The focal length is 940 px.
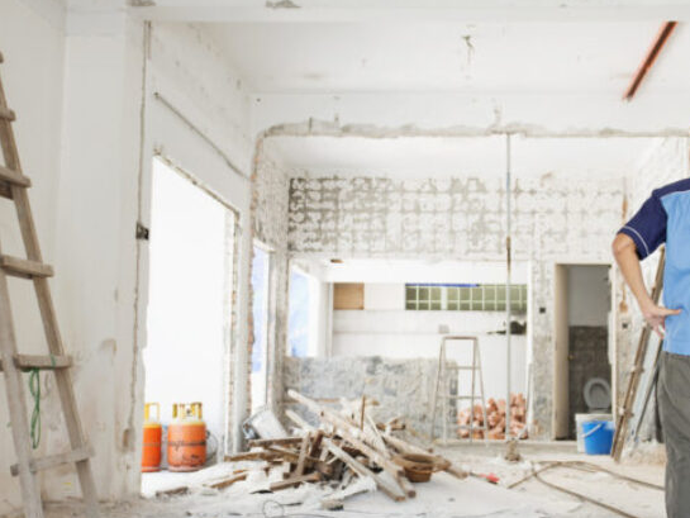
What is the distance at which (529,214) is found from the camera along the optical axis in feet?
38.3

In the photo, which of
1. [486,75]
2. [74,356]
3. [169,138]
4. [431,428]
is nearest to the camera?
[74,356]

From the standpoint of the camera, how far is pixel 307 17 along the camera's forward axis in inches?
220

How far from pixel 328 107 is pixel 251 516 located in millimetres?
4761

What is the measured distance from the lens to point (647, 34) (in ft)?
22.2

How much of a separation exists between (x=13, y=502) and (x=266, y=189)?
6009 mm

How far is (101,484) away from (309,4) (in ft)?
9.62

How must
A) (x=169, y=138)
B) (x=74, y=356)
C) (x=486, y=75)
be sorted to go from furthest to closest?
1. (x=486, y=75)
2. (x=169, y=138)
3. (x=74, y=356)

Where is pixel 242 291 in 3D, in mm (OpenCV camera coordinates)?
(-930, 304, 8865)

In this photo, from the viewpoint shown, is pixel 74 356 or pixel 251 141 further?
pixel 251 141

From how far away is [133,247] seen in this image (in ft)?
18.4

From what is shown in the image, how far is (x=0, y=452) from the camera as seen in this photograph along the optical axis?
4.80 m

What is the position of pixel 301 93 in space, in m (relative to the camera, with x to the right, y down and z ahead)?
(-0.39, -1.56, 8.92)

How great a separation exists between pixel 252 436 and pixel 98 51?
4469 mm

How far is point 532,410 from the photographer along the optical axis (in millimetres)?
11564

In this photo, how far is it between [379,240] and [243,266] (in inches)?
124

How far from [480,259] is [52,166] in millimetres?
6966

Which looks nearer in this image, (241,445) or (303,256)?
(241,445)

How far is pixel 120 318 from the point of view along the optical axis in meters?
5.48

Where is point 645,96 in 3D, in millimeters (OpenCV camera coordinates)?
(2735, -1482, 8297)

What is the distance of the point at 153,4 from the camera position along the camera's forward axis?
18.3 ft

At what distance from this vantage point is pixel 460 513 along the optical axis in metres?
5.12

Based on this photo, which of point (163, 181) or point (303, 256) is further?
point (303, 256)
